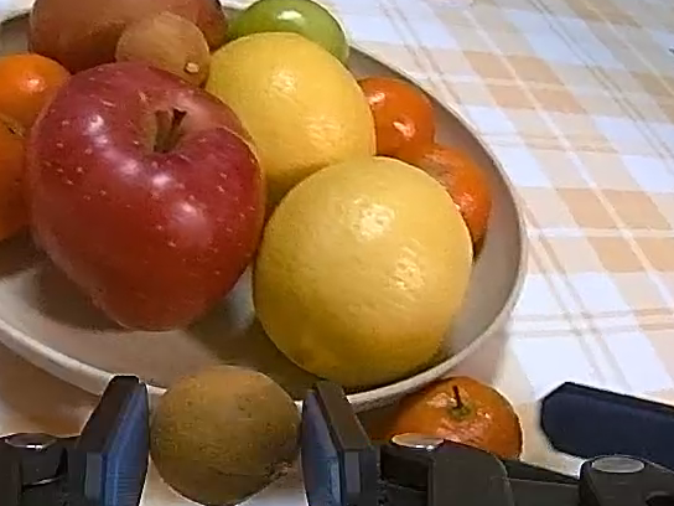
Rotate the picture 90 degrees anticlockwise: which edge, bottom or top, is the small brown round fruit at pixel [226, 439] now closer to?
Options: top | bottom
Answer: bottom
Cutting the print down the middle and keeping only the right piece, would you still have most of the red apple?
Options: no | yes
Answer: no
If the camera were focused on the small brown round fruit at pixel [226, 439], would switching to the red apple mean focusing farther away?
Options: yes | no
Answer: yes
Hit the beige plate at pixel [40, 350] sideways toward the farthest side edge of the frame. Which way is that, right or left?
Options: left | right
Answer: right
